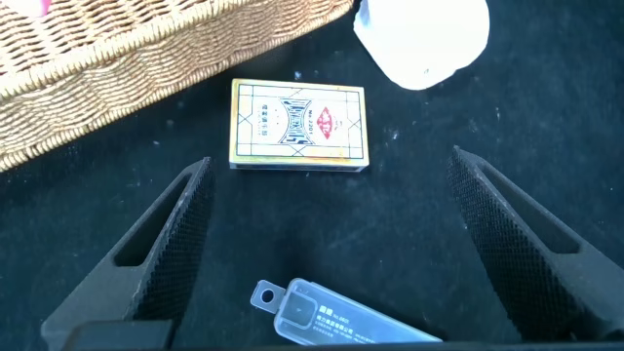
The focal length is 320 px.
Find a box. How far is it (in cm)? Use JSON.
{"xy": [297, 131], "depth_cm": 21.8}
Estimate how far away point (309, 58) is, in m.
0.253
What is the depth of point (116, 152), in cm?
21.3
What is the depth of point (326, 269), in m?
0.215
